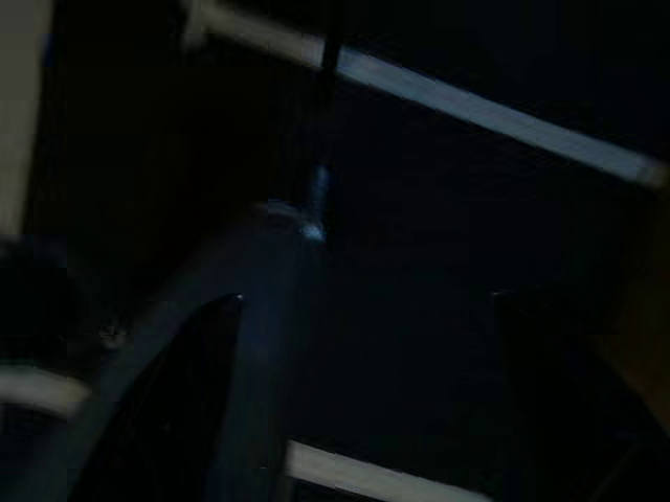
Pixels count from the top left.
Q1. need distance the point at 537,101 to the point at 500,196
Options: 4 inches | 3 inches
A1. 4 inches

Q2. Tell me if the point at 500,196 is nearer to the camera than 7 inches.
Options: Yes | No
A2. No

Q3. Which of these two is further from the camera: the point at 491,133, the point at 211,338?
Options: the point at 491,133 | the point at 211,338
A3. the point at 491,133

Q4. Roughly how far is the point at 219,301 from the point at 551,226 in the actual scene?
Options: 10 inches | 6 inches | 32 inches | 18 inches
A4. 18 inches

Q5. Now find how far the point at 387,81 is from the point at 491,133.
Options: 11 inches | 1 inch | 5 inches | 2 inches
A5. 5 inches

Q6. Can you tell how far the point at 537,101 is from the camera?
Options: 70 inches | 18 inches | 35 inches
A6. 18 inches

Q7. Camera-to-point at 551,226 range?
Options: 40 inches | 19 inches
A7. 19 inches

